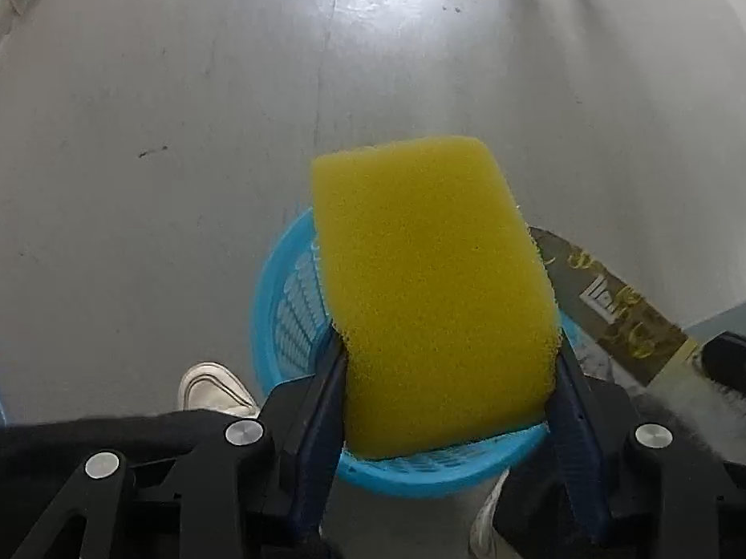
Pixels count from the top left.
In a copy of this image mirrored left-to-right, is the yellow sponge at x=434, y=281 to the right or left of the white shoe at x=207, y=386?
left
If you numbered the white shoe at x=207, y=386 and the yellow sponge at x=434, y=281 from right to left, which would get number 1: the yellow sponge at x=434, y=281 or the white shoe at x=207, y=386?
the yellow sponge
Ranked by vertical place in the image, with rank 1 nearest the top edge, which of the white shoe at x=207, y=386 or the yellow sponge at x=434, y=281 has the higher-numbered rank?
the white shoe
In a nearest-first ordering of the white shoe at x=207, y=386 and the yellow sponge at x=434, y=281 by distance from the camera, would placing the yellow sponge at x=434, y=281 second be wrong or correct?
wrong
